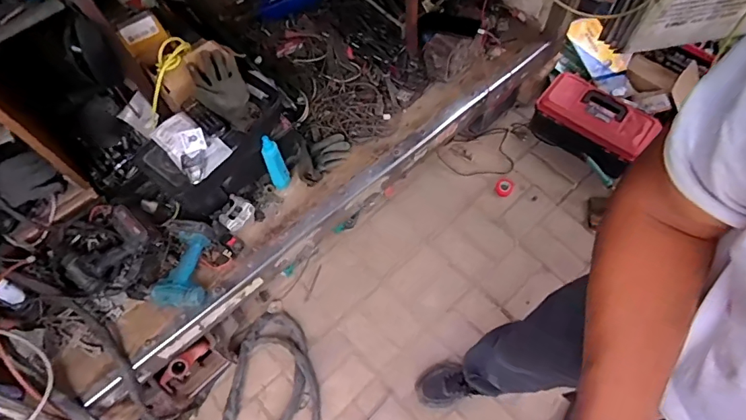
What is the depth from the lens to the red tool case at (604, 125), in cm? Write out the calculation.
Edge pixels: (539, 96), (641, 152)
Actual size parallel to the image plane ≈ 40.3 cm
Apparent size = √((641 − 539)² + (152 − 96)²) = 116 px
Focal length ≈ 460 px
Distance = focal length × actual size / apparent size = 460 × 40.3 / 116 = 159.8 cm
